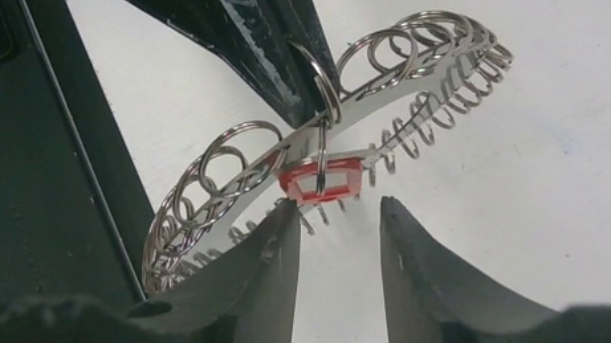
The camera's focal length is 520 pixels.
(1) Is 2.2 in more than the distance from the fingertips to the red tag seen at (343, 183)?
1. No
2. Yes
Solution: 2.
